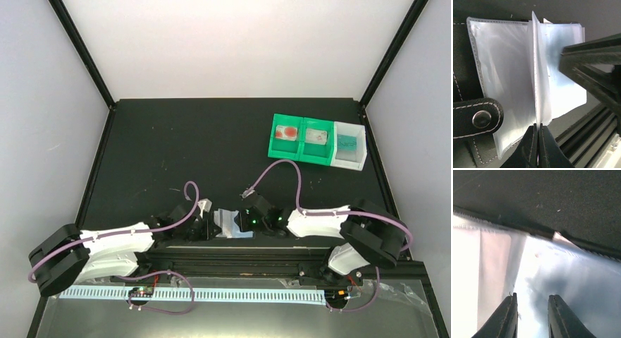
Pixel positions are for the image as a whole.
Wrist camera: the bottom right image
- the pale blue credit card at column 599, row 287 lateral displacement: 1.3 inches to the right.
